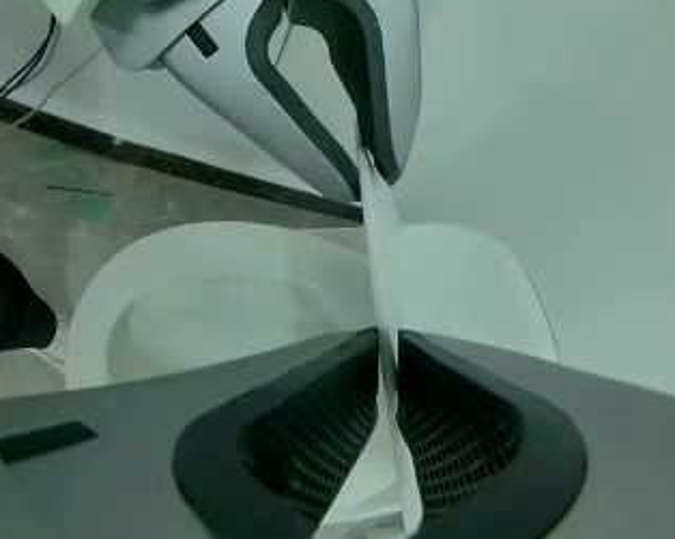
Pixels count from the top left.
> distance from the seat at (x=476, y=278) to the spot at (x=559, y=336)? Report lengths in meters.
0.340 meters
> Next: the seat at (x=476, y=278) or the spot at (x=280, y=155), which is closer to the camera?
the spot at (x=280, y=155)
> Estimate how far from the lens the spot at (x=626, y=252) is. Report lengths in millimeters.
503 millimeters
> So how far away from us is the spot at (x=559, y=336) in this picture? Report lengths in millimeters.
624 millimeters
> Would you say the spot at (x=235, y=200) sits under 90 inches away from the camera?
yes
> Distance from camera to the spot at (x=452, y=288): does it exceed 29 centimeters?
yes
